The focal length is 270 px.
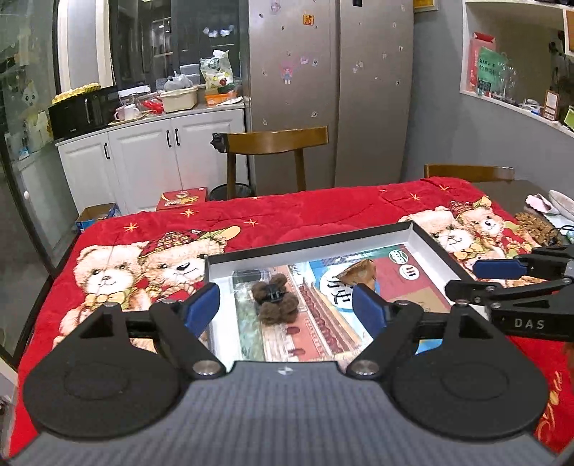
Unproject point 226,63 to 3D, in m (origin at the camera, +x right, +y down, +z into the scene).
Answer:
(-0.415, -1.099, 1.557)

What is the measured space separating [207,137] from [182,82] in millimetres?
409

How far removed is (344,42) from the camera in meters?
1.100

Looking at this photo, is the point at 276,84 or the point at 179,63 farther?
the point at 179,63

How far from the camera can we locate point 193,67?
1.557 metres

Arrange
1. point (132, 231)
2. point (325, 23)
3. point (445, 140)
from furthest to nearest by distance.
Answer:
point (445, 140) > point (325, 23) > point (132, 231)

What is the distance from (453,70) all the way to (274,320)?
1463 millimetres

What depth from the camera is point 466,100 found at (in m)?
1.012

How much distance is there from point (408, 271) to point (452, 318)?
0.965ft

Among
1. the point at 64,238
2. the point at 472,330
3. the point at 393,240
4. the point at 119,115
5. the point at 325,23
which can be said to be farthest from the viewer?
the point at 64,238

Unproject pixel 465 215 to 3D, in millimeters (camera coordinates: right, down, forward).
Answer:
(375, -21, 477)

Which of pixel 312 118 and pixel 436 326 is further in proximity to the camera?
pixel 312 118

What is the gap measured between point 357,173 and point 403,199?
3.398 ft

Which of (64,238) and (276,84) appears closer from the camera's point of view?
(276,84)

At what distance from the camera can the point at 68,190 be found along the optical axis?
5.144 ft

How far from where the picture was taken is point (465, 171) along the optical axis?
2.546 ft

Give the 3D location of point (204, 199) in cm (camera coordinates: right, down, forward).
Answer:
(-51.7, -16.4, 161.8)

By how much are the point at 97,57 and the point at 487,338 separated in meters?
2.380

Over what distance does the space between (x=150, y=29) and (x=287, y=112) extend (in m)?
1.435

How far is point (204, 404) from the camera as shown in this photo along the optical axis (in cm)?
4.6

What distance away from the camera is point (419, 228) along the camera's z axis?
38.9 cm

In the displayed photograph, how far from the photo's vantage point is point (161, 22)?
1.442 m

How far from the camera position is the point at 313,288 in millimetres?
333
